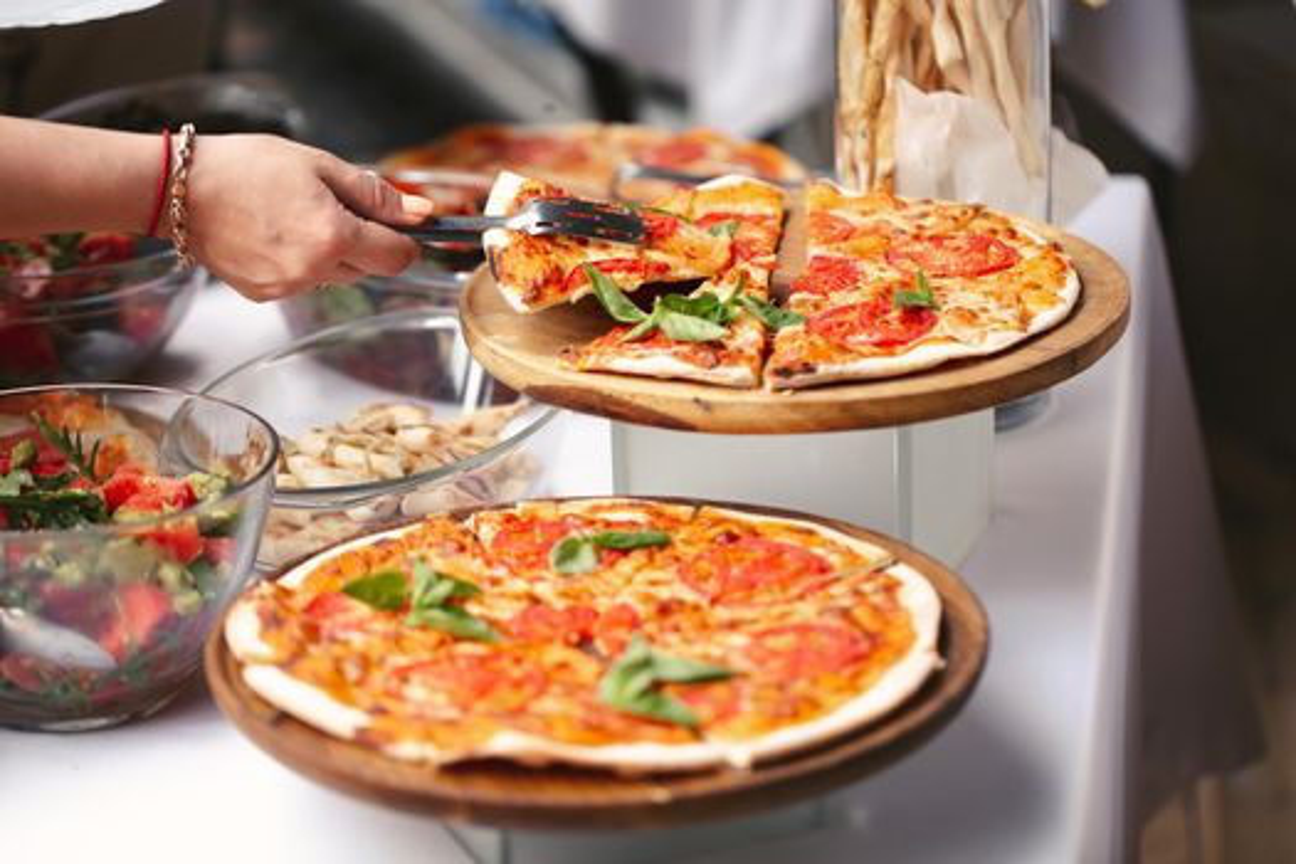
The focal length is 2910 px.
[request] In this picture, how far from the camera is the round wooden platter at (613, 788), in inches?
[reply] 46 in
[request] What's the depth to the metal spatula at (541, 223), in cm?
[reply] 154 cm
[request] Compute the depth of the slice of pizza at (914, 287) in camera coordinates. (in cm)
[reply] 156 cm
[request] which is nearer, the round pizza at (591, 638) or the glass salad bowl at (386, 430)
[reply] the round pizza
